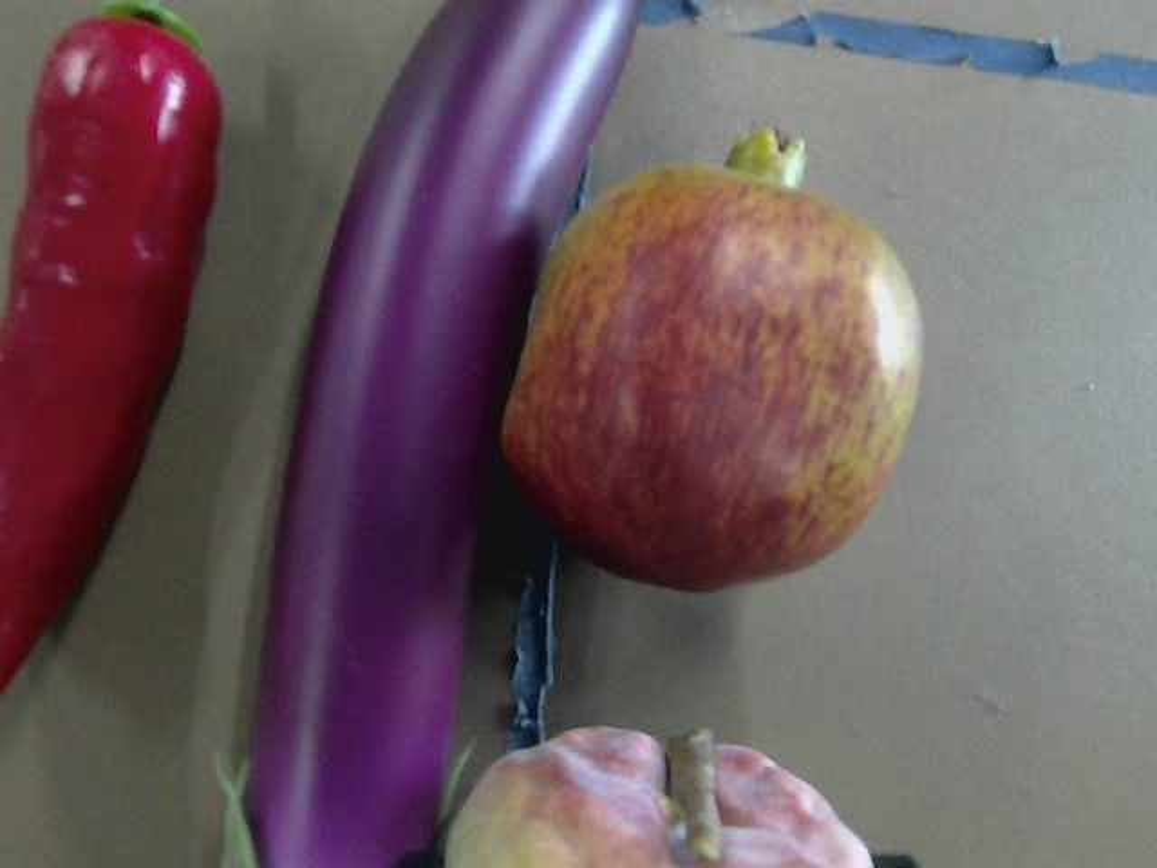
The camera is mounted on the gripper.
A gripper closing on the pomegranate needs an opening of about seven centimetres.
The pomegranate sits twelve centimetres from the camera.
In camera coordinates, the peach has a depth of thirteen centimetres.
